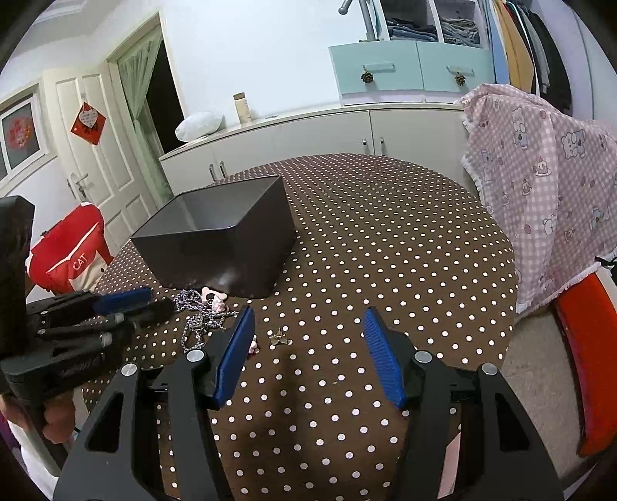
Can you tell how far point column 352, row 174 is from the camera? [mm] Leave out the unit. 361
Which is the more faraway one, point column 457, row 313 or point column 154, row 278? point column 154, row 278
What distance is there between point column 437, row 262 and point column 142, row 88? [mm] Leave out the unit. 2462
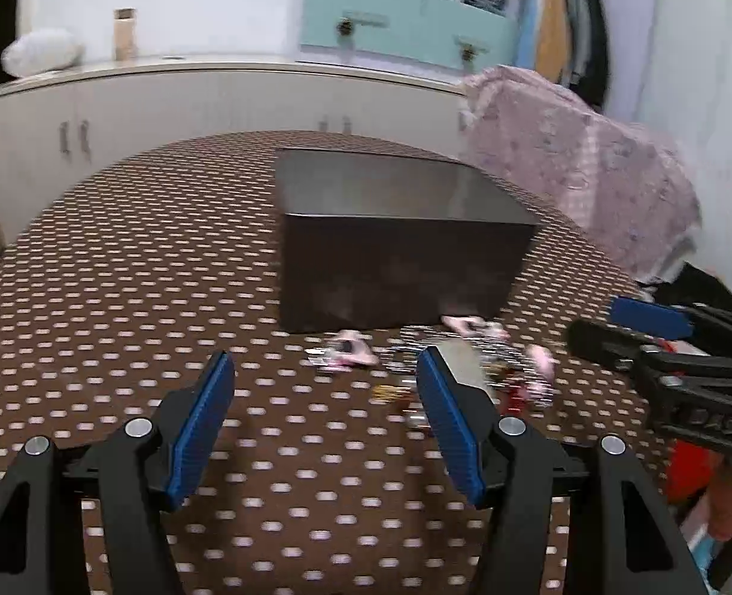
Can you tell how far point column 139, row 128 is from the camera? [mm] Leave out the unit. 771
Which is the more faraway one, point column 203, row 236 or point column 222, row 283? point column 203, row 236
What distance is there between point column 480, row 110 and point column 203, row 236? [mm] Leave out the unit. 1027
